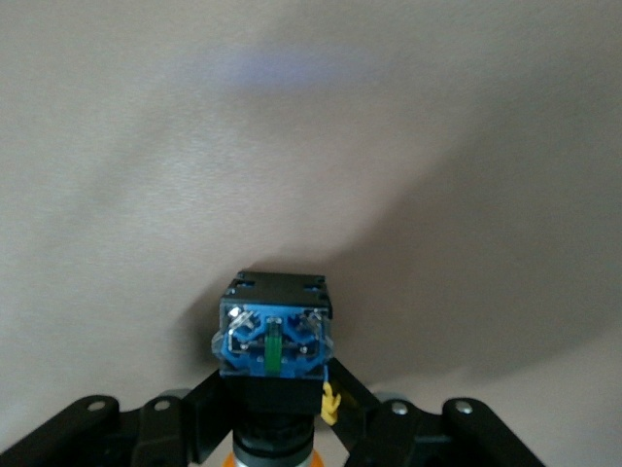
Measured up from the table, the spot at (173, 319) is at 0.000 metres.
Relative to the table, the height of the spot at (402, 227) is 0.000 metres.
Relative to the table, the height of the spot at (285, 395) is 0.036 metres.
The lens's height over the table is 0.133 metres.
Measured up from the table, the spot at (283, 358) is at 0.034 metres.
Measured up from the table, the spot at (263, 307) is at 0.030 metres.
